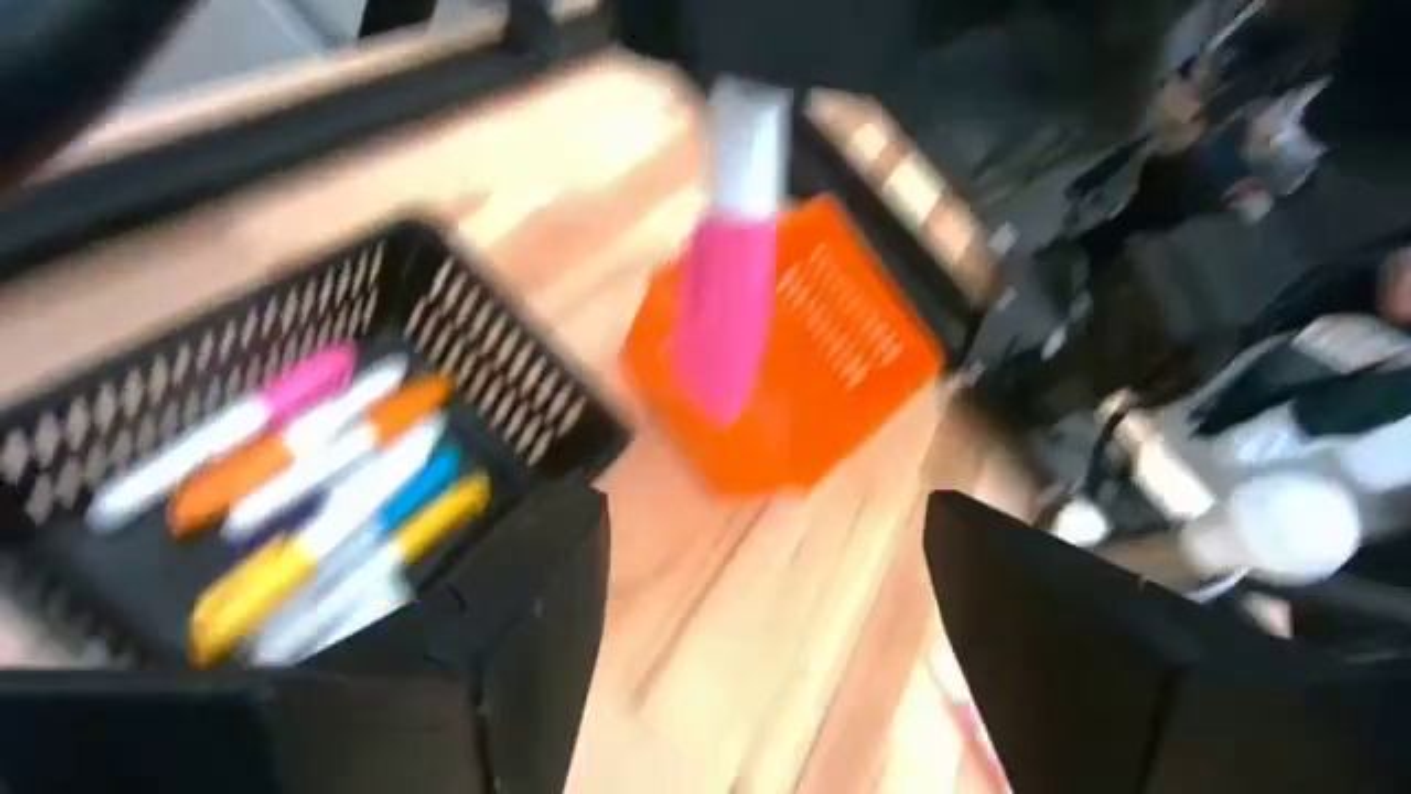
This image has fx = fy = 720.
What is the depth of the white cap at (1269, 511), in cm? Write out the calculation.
Actual size ≈ 6.0 cm
Edges: (1269, 473), (1269, 581)
Size in the image = 581 - 473 = 108 px
Distance from the camera = focal length * actual size / size in the image = 720 * 6.0 / 108 = 40.0 cm
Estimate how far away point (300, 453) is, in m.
0.23
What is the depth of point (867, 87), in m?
0.10
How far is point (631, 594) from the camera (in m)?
0.29
